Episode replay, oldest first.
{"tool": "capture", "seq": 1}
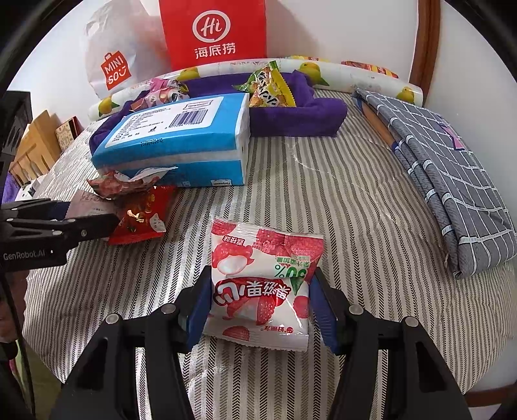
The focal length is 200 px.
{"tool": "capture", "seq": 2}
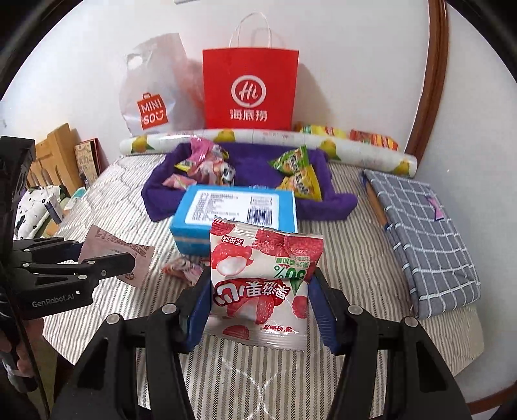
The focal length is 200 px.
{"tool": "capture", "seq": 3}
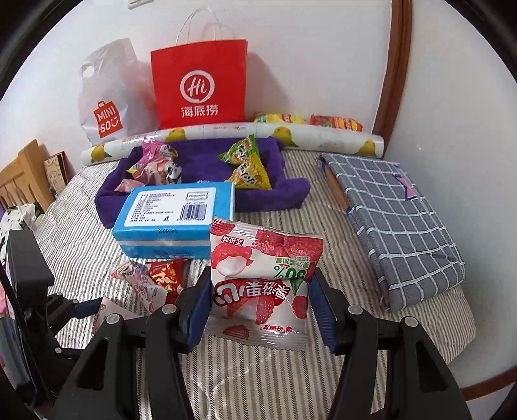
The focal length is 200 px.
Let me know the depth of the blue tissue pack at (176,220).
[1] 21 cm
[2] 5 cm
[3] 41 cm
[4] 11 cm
[1]
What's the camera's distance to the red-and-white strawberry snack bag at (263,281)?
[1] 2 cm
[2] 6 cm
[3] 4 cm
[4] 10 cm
[4]
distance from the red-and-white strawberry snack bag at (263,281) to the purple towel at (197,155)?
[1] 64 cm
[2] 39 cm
[2]
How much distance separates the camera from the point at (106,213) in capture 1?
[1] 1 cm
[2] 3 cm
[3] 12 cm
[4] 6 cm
[3]
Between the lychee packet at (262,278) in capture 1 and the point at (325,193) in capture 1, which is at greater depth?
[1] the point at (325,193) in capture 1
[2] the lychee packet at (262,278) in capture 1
[1]
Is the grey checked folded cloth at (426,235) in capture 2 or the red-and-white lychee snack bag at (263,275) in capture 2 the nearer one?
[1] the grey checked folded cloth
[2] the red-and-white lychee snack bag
[2]
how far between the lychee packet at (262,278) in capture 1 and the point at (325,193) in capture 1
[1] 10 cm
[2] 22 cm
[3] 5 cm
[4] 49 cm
[1]
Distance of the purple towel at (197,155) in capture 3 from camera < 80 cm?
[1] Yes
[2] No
[1]
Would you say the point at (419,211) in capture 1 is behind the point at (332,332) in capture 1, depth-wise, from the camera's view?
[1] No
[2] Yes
[2]
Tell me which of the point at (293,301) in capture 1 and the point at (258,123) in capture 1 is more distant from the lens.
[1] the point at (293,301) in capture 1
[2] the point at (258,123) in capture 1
[2]
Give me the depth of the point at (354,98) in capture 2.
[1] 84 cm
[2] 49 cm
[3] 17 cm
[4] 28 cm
[2]
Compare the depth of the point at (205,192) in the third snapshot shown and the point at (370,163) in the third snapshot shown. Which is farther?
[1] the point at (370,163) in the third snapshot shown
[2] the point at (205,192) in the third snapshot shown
[1]
